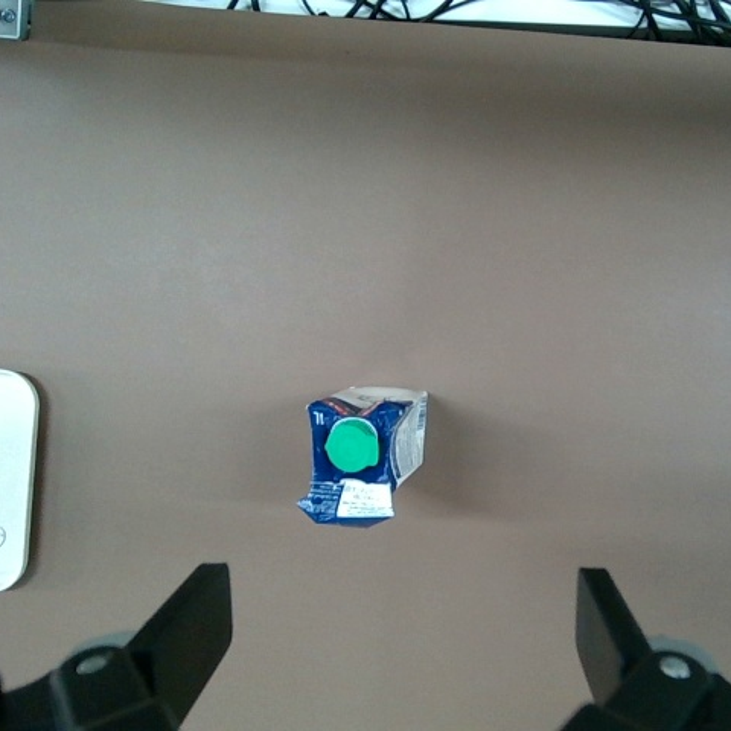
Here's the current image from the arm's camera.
Relative to the gripper, the green cap is on the left.
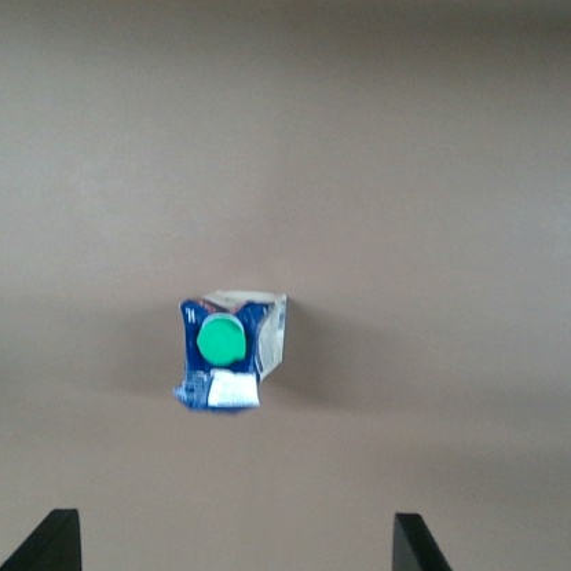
Relative to the gripper, the green cap is on the left.
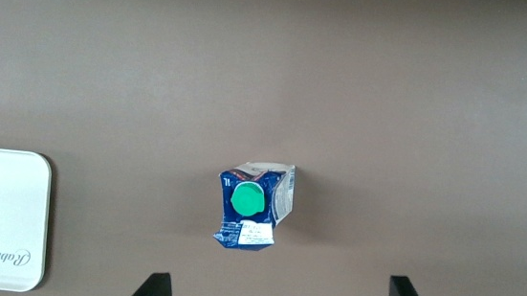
Relative to the gripper, the green cap is on the left.
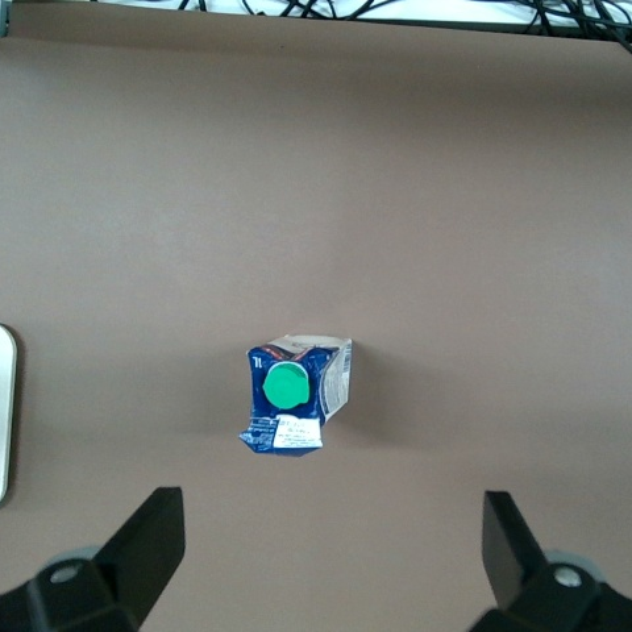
Relative to the gripper, the green cap is on the left.
